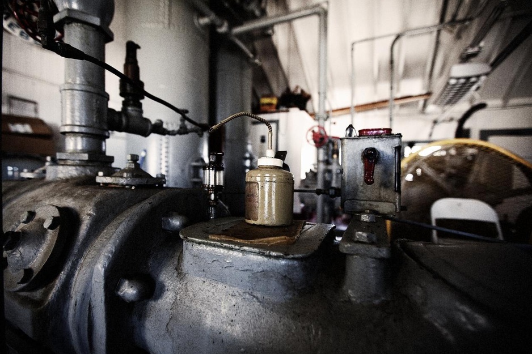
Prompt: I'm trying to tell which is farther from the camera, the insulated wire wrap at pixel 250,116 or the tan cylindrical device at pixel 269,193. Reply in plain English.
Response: Measured from the camera, the farther of the insulated wire wrap at pixel 250,116 and the tan cylindrical device at pixel 269,193 is the insulated wire wrap.

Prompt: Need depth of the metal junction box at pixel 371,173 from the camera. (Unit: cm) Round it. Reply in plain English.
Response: In this image, the depth of the metal junction box at pixel 371,173 is roughly 77 cm.

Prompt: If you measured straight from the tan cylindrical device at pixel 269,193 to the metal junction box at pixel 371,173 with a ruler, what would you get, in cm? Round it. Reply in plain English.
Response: Going straight from the tan cylindrical device at pixel 269,193 to the metal junction box at pixel 371,173 covers 33 cm.

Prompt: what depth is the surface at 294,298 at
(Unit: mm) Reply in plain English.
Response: The estimated depth of the surface at 294,298 from the camera is 503 mm.

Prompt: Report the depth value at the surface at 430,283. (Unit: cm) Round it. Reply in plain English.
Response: From the lens, the surface at 430,283 is about 47 cm away.

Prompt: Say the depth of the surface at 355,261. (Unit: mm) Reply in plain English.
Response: In this image, the depth of the surface at 355,261 is roughly 490 mm.

